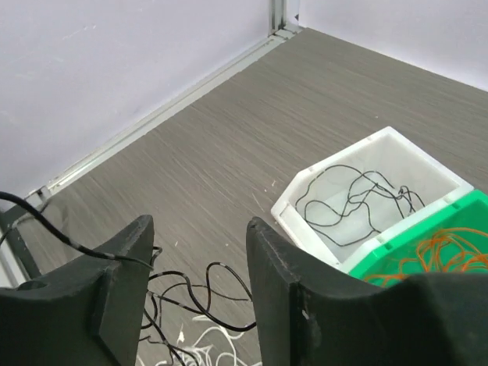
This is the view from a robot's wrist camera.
[request] Does the left side of the frame lie nearer to the green plastic bin seen at (476, 213) than the right side does?
[reply] no
[request] If the robot kept only the right half of the image, would the part of the green plastic bin seen at (476, 213) still be visible?
[reply] yes
